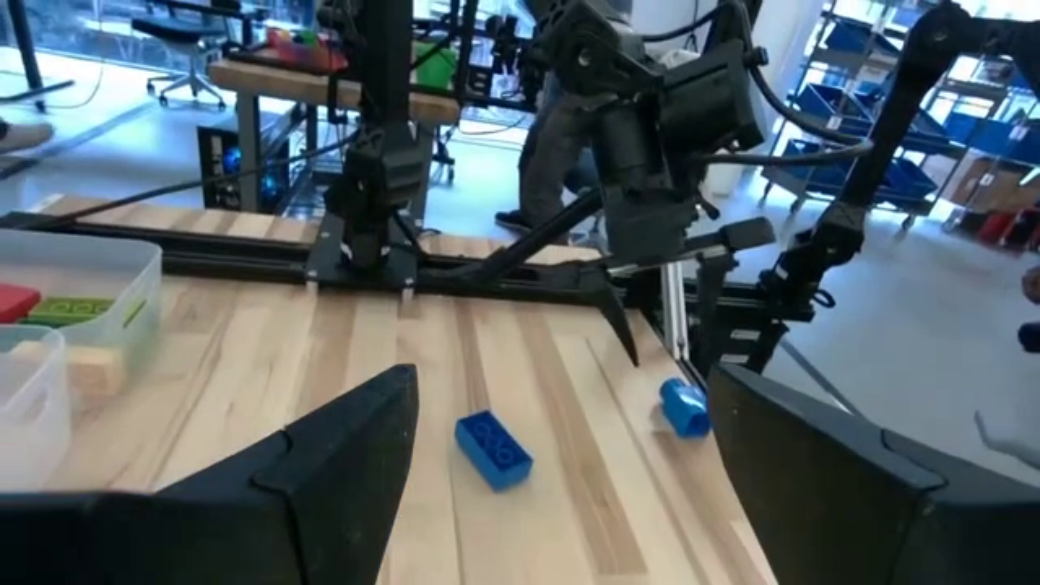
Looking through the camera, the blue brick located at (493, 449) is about 410 mm away.
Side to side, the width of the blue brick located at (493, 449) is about 34 mm.
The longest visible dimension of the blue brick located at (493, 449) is 69 mm.
